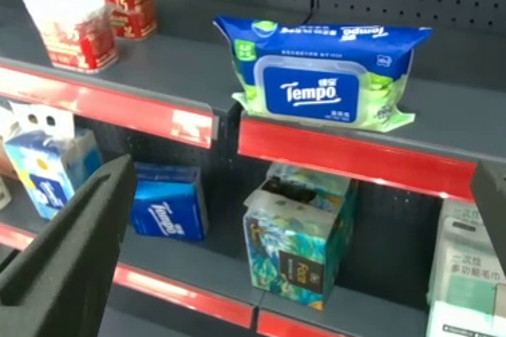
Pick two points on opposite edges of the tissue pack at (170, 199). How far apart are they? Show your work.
Physical span: about 13.1 cm
Edges: (168, 235), (173, 166)
Span in pixels = sqrt((173 - 168)^2 + (235 - 166)^2) = 69 px
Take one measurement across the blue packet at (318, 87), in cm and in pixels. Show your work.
Physical span: about 9.5 cm
Edges: (316, 123), (322, 24)
Span in pixels = sqrt((322 - 316)^2 + (123 - 24)^2) = 99 px
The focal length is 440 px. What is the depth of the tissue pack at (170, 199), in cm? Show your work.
Distance = focal length * physical span / span in pixels = 440 * 13.1 / 69 = 83.5 cm
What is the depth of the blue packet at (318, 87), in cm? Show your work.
Distance = focal length * physical span / span in pixels = 440 * 9.5 / 99 = 42.2 cm
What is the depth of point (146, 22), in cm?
59.7
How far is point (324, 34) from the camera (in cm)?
40.9
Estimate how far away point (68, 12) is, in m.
0.50
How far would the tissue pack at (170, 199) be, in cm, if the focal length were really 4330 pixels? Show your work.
Distance = focal length * physical span / span in pixels = 4330 * 13.1 / 69 = 822.1 cm
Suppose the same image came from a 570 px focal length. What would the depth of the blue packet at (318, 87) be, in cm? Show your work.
Distance = focal length * physical span / span in pixels = 570 * 9.5 / 99 = 54.7 cm
